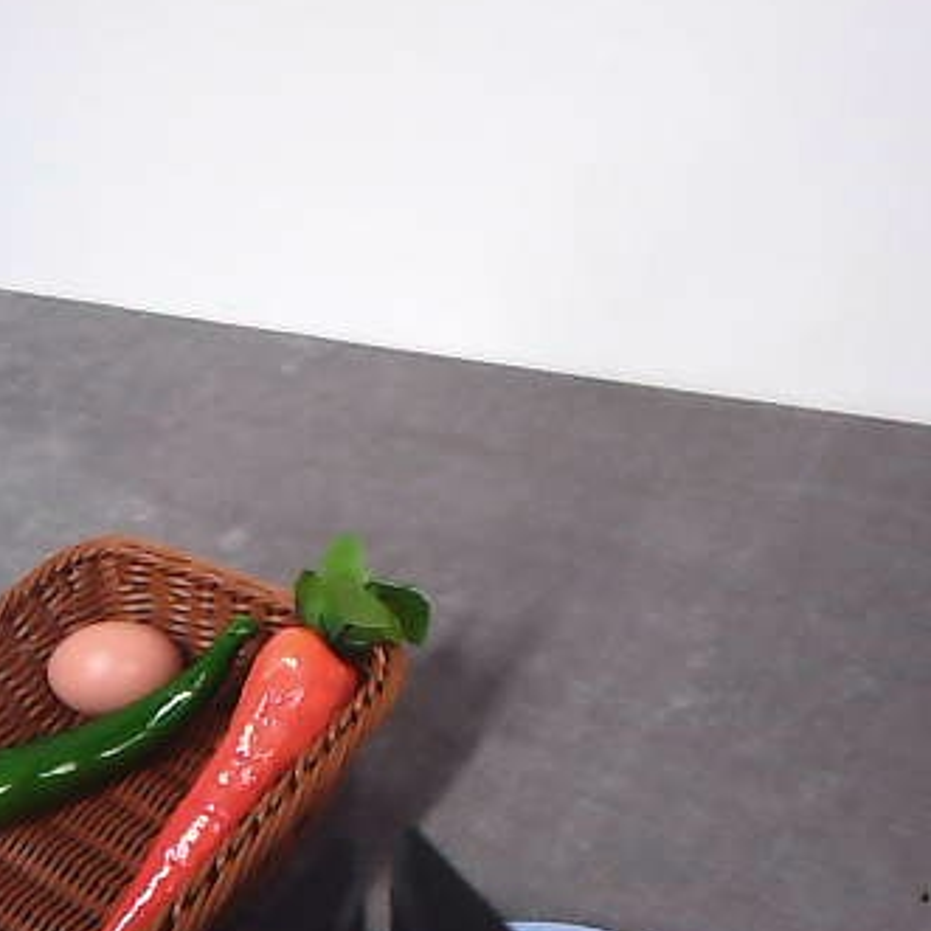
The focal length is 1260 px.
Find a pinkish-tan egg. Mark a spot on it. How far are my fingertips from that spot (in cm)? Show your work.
Where the fingertips would meet: pixel (381, 868), depth ≈ 12.3 cm
Pinkish-tan egg: pixel (108, 665), depth ≈ 53.2 cm
Forward = object depth − fingertip depth = 53.2 − 12.3 = 40.9 cm
Right of the fingertips ≈ -11.1 cm
Down from the fingertips ≈ 1.3 cm
Total distance = √(forward² + right² + down²) = √(40.9² + (-11.1)² + 1.3²) = 42.4 cm
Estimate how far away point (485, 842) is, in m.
0.494
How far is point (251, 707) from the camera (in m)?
0.468
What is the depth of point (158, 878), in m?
0.441
